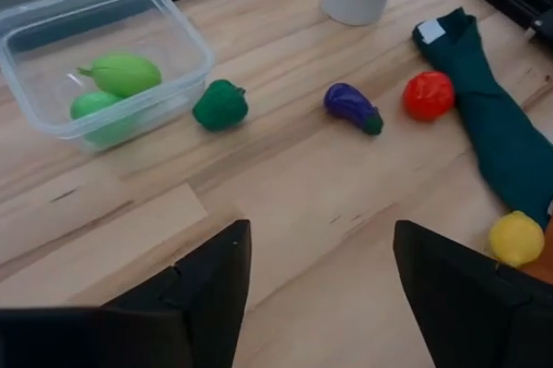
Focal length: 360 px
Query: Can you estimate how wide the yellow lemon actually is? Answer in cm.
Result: approximately 4.7 centimeters
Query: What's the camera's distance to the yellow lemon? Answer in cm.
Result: approximately 32.0 centimeters
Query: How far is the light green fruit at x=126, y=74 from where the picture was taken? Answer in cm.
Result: approximately 35.0 centimeters
